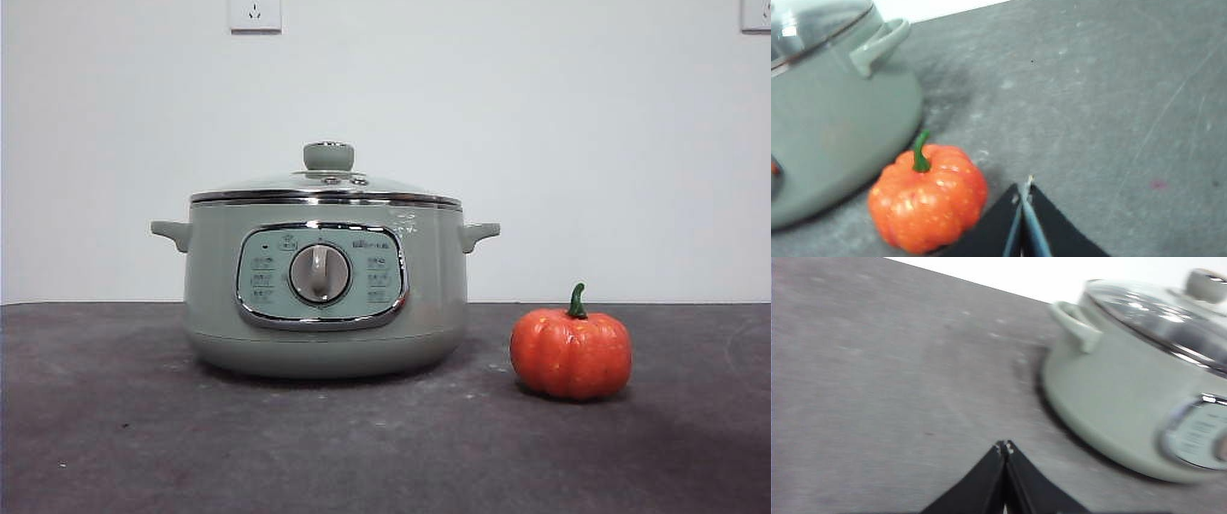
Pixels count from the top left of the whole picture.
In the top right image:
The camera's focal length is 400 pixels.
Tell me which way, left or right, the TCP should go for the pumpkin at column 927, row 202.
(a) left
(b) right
a
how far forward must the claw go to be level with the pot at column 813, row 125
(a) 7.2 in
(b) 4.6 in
a
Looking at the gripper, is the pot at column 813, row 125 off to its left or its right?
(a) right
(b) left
b
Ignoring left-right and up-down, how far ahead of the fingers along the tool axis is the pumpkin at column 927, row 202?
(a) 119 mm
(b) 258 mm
a
